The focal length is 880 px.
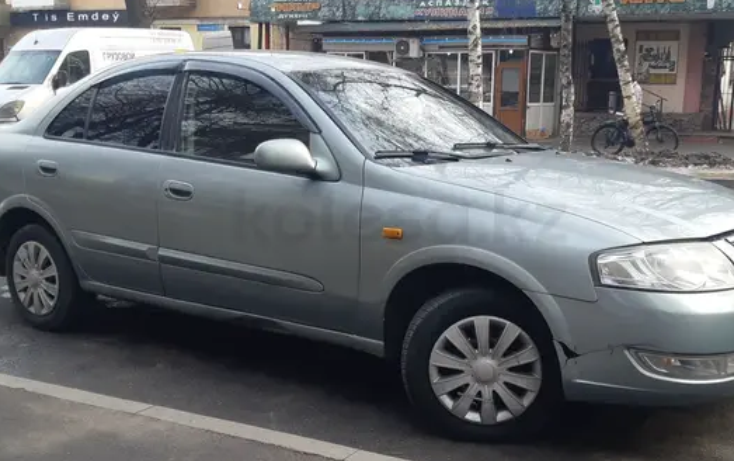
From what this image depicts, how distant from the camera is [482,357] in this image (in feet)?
12.4

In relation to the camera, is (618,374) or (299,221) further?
(299,221)

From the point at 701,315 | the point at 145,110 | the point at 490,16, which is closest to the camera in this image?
the point at 701,315

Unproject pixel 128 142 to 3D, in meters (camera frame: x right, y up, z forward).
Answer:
(-1.37, 0.50, 5.08)

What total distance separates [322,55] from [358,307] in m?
1.78

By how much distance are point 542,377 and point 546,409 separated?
14 cm

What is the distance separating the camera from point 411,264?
3912 millimetres

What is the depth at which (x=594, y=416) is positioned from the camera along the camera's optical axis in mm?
4204

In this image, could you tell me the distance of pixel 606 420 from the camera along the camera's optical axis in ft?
13.6

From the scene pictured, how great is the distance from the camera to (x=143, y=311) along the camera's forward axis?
20.2 ft

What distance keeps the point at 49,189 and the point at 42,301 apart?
74 cm

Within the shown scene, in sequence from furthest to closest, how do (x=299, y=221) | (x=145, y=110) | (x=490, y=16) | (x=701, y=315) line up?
(x=490, y=16)
(x=145, y=110)
(x=299, y=221)
(x=701, y=315)

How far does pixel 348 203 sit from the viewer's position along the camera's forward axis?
4.12 metres

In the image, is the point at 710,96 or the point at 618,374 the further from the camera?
the point at 710,96

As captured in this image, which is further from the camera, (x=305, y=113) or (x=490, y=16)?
(x=490, y=16)

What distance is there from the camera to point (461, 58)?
80.0ft

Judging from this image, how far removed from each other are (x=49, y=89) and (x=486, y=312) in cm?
1550

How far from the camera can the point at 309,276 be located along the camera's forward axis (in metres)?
4.28

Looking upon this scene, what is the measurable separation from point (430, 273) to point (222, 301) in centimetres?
127

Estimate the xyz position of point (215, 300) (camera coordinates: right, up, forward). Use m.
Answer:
(-0.80, -0.37, 4.69)

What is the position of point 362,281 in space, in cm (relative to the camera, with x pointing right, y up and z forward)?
(-2, -24, 410)

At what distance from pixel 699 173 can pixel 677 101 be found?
10.1 m

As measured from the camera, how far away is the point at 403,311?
13.5 feet
